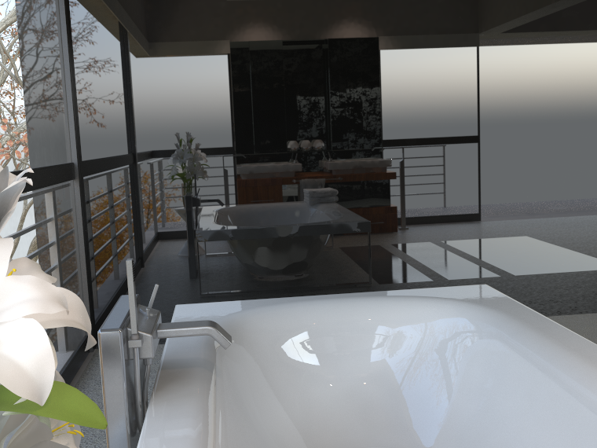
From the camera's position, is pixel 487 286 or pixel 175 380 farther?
pixel 487 286

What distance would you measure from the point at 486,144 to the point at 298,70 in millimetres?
1195

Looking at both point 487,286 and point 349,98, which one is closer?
point 487,286

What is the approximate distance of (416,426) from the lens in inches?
101

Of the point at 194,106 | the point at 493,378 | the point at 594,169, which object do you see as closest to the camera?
the point at 493,378

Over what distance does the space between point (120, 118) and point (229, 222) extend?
0.85m

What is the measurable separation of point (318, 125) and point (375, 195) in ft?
1.74

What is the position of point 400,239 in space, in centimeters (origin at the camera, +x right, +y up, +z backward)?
(60, -9, -415)

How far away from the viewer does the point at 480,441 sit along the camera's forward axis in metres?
2.27

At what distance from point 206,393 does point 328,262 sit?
2.30 m

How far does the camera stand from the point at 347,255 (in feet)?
13.5

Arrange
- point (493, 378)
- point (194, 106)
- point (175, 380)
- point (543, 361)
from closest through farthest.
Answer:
point (175, 380), point (543, 361), point (493, 378), point (194, 106)

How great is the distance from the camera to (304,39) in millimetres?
3950

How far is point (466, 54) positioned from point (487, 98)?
284 mm

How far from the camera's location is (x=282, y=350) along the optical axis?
8.78 ft

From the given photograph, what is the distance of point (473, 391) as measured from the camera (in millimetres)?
2453

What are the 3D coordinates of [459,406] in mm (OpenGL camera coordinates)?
(573, -648, -2479)

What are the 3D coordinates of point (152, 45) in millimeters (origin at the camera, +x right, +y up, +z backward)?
(-810, 990, -3864)

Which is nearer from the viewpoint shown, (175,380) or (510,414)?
(175,380)

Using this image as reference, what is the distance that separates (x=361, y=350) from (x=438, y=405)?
0.37 meters

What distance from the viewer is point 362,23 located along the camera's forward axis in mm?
3976

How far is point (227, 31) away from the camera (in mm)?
3895

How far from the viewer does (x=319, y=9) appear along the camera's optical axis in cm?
394
